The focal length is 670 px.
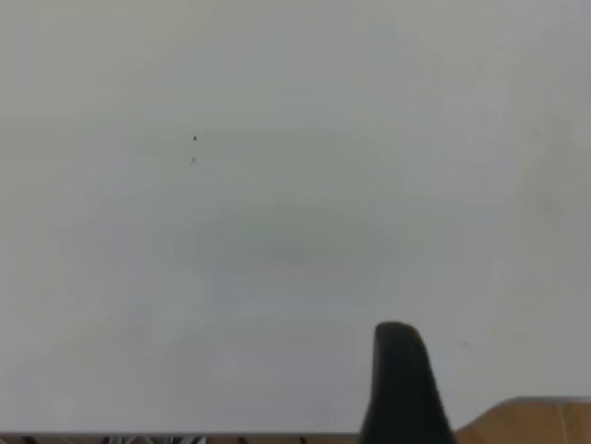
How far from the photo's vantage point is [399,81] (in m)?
0.572

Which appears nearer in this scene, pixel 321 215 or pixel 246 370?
pixel 246 370

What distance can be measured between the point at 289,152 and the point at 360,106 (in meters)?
0.074

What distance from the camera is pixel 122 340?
47.3 centimetres

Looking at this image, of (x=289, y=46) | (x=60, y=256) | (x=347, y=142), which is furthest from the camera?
(x=289, y=46)

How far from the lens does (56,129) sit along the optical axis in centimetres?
54.7

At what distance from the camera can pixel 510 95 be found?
22.29 inches

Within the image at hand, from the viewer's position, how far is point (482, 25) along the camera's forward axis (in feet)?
1.962

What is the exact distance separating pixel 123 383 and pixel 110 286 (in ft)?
0.237

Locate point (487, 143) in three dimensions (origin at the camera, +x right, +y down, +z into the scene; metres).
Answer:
(0.156, -0.064, 0.546)

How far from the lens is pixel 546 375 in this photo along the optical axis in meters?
0.468

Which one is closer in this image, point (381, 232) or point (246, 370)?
point (246, 370)

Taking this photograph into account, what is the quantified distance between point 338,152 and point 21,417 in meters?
0.302

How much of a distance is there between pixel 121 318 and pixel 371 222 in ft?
0.652

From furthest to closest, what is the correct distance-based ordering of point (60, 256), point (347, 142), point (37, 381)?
point (347, 142)
point (60, 256)
point (37, 381)

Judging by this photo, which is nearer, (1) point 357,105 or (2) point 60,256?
(2) point 60,256

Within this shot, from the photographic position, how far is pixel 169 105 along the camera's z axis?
559mm

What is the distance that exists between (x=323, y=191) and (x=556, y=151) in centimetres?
19.2

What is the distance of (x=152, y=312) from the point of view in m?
0.482

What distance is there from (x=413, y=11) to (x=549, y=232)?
235 millimetres

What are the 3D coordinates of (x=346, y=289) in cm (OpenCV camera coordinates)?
(3.7, 5.0, 49.1)

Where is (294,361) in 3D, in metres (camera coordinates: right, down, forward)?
(0.000, 0.098, 0.468)

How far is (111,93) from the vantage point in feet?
1.846
